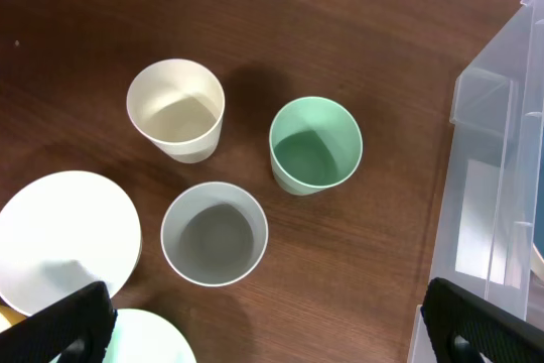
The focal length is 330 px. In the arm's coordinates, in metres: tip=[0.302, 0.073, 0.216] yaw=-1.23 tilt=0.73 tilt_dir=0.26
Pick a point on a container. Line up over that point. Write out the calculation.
Container: pixel (525, 80)
Spot straight below the gripper: (253, 281)
Gap right in the image ≈ 0.195 m
Gap up in the image ≈ 0.145 m
Image right, in the arm's axes = (cos(yaw), sin(yaw)) = (cos(-1.23), sin(-1.23)) = (0.334, -0.942)
Image up, in the arm's axes = (-sin(yaw), cos(yaw)) = (0.942, 0.334)
Move = gap right * image right + gap up * image up = 0.195 * (0.334, -0.942) + 0.145 * (0.942, 0.334) = (0.202, -0.135) m
Target = tip + move = (0.302, 0.073) + (0.202, -0.135) = (0.504, -0.062) m
Length of the move = sqrt(0.202^2 + (-0.135)^2) = 0.243 m
Lined up before moving (within 0.02 m)? 0.243 >= 0.02, so no
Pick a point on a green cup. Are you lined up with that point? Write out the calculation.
Green cup: pixel (314, 137)
Spot straight below the gripper: (253, 281)
Gap right in the image ≈ 0.059 m
Gap up in the image ≈ 0.140 m
Image right, in the arm's axes = (cos(yaw), sin(yaw)) = (cos(-1.23), sin(-1.23)) = (0.334, -0.942)
Image up, in the arm's axes = (-sin(yaw), cos(yaw)) = (0.942, 0.334)
Move = gap right * image right + gap up * image up = 0.059 * (0.334, -0.942) + 0.140 * (0.942, 0.334) = (0.152, -0.009) m
Target = tip + move = (0.302, 0.073) + (0.152, -0.009) = (0.454, 0.064) m
Length of the move = sqrt(0.152^2 + (-0.009)^2) = 0.152 m
Lined up (within 0.02 m)? 0.152 >= 0.02, so no
